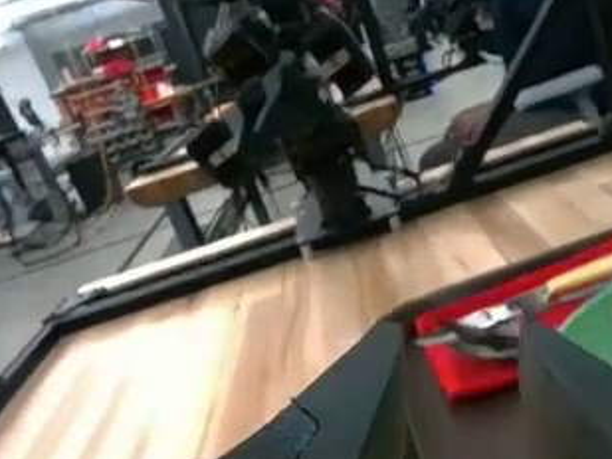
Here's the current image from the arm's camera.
Based on this photo, what's the distance between the surface at <424, 222> and the surface at <167, 372>? Answer in a sentence.
Answer:
My estimate is 32.2 centimeters.
Kindly provide the distance between the surface at <426, 80> and the surface at <268, 131>. Tell me briefly.
Answer:
Estimated: 135.4 centimeters.
depth of the surface at <10, 238>
Tell me briefly.
Answer:
Approximately 527.0 centimeters.
What's the depth of the surface at <24, 458> in this frame? Tell me briefly.
Answer:
Somewhere near 55.8 centimeters.
How far does the camera sit from the surface at <426, 80>? Answer in a sentence.
Answer:
That's 179.2 centimeters.
how far between the surface at <10, 238> and the surface at <286, 456>
Answer in a sentence.
Answer:
I get 565.1 centimeters.
Need depth of the surface at <286, 456> from the camera. Answer in a sentence.
Answer:
The surface at <286, 456> sits about 6.4 centimeters away.
Is it the case that the surface at <424, 222> lies farther from the camera than the surface at <268, 131>?
Answer:
yep
